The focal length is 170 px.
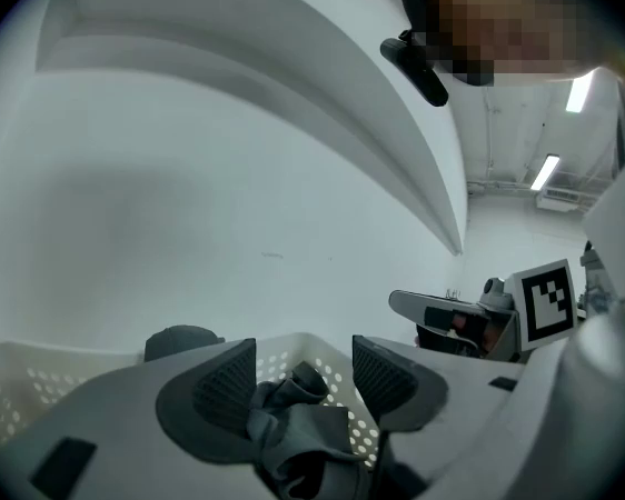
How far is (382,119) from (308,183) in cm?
32.6

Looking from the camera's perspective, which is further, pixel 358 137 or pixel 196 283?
pixel 358 137

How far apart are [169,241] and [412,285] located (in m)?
1.181

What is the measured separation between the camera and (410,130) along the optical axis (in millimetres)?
424

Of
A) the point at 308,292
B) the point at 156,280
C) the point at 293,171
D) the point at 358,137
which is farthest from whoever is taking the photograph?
the point at 358,137

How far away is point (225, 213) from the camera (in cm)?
25.6

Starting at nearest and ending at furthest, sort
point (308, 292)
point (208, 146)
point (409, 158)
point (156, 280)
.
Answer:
1. point (156, 280)
2. point (208, 146)
3. point (308, 292)
4. point (409, 158)

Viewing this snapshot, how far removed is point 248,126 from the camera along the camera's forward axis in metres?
0.258

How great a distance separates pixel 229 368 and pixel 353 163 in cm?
52.3

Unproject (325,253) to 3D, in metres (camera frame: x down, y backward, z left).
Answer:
(0.010, -0.422, -0.032)

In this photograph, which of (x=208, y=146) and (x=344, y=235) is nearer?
(x=208, y=146)

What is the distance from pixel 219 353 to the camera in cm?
5.7

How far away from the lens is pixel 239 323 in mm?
289

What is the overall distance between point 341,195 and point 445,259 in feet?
7.299

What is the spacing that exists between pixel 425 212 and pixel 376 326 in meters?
0.792

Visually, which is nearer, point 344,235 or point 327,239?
point 327,239

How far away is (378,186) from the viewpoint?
561 millimetres

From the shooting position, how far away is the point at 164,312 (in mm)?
200

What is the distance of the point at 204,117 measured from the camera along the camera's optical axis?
20.7 centimetres

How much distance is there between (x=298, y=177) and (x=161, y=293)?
333 millimetres

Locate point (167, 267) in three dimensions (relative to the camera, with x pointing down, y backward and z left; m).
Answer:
(0.023, -0.204, 0.219)

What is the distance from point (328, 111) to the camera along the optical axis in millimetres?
374

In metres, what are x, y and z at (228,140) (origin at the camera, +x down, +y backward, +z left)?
(-0.189, -0.241, 0.139)
